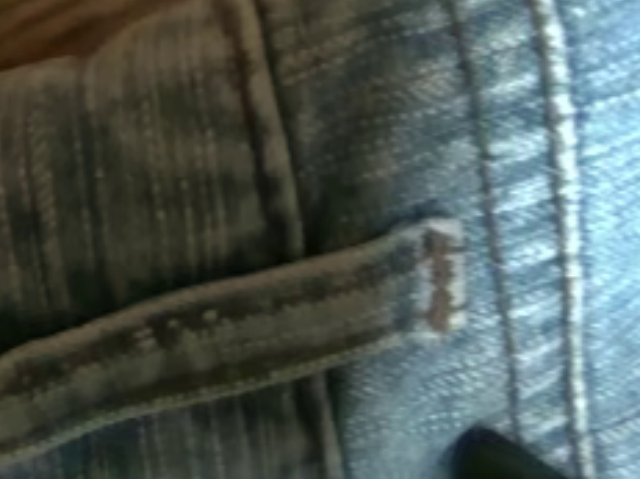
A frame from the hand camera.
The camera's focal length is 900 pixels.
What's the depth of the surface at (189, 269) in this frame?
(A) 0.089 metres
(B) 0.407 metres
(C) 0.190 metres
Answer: A
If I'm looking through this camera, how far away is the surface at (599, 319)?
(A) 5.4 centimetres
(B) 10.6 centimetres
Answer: B
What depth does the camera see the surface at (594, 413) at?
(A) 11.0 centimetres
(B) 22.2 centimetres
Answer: A
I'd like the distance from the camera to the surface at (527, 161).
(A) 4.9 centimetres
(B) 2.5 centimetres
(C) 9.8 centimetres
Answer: C
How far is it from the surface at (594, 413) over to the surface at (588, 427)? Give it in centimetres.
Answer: 0.2 centimetres
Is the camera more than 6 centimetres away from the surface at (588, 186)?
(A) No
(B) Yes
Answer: B
